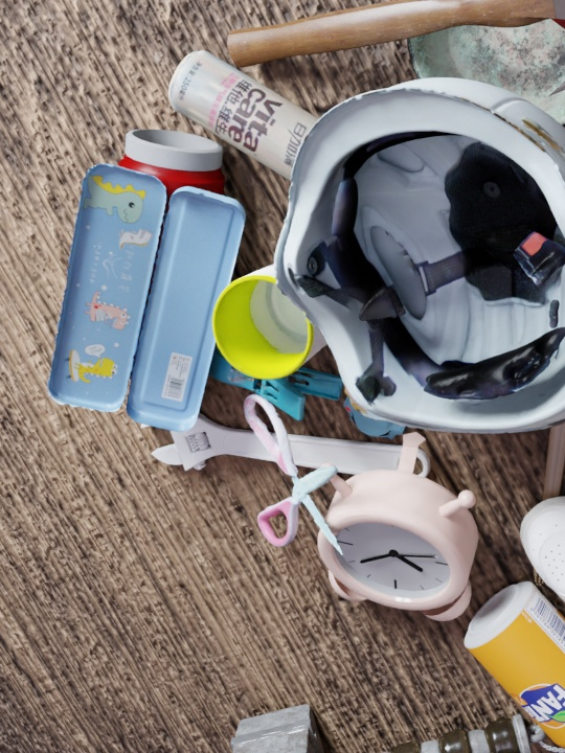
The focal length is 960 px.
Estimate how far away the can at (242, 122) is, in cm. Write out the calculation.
Edge pixels: (174, 70), (299, 147)
Real span across the view ≈ 11.7 cm
Apparent span = sqrt((299 - 174)^2 + (147 - 70)^2) = 147 px
Depth = focal length * real span / apparent span = 960 * 11.7 / 147 = 76.4 cm
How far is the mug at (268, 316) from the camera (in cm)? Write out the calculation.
Edge pixels: (229, 283), (292, 374)
Real span across the view ≈ 8.9 cm
Apparent span = sqrt((292 - 229)^2 + (374 - 283)^2) = 111 px
Depth = focal length * real span / apparent span = 960 * 8.9 / 111 = 77.0 cm
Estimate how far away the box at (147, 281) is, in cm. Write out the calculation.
Edge pixels: (156, 178), (96, 411)
Real span across the view ≈ 19.3 cm
Apparent span = sqrt((156 - 96)^2 + (411 - 178)^2) = 241 px
Depth = focal length * real span / apparent span = 960 * 19.3 / 241 = 76.9 cm
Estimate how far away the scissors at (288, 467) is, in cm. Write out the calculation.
Edge pixels: (260, 396), (279, 547)
Real span across the view ≈ 12.9 cm
Apparent span = sqrt((279 - 260)^2 + (547 - 396)^2) = 152 px
Depth = focal length * real span / apparent span = 960 * 12.9 / 152 = 81.5 cm
